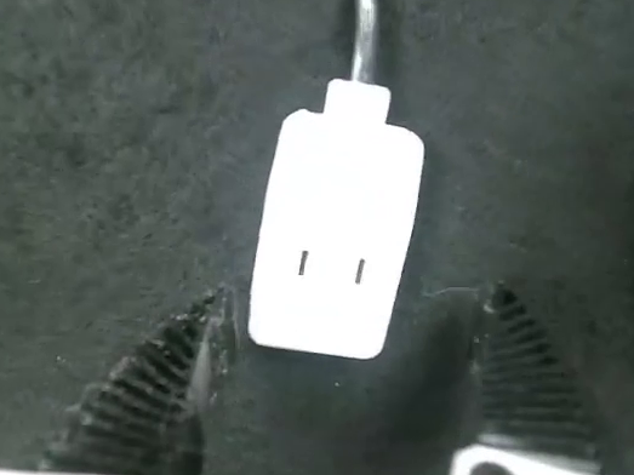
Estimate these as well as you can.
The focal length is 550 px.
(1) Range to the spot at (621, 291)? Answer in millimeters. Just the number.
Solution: 145
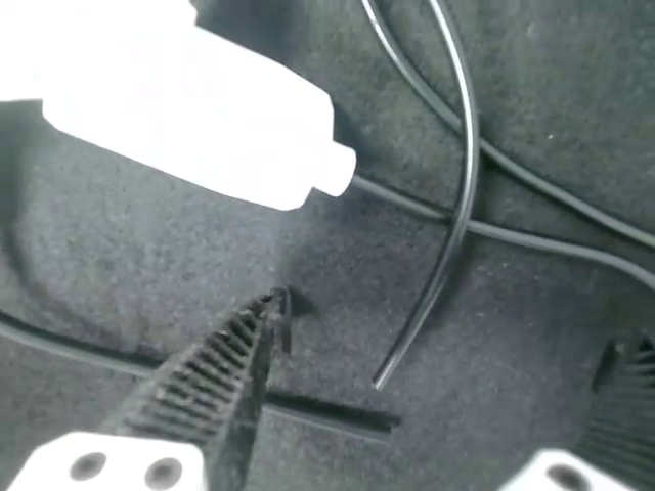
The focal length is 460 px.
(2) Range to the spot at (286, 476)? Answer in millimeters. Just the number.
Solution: 138
